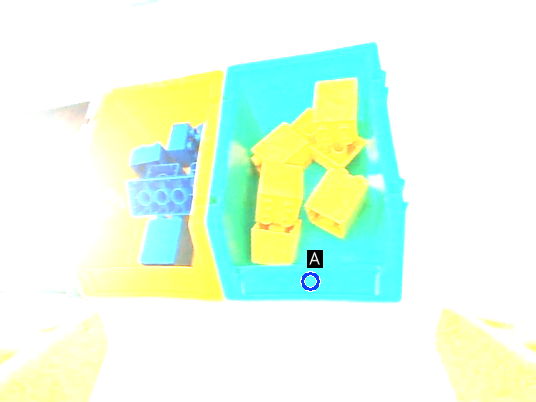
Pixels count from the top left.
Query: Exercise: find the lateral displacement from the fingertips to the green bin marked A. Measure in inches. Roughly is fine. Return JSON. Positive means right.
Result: {"right_in": 1}
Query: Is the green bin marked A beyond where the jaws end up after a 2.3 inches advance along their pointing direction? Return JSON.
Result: {"estimate": true}
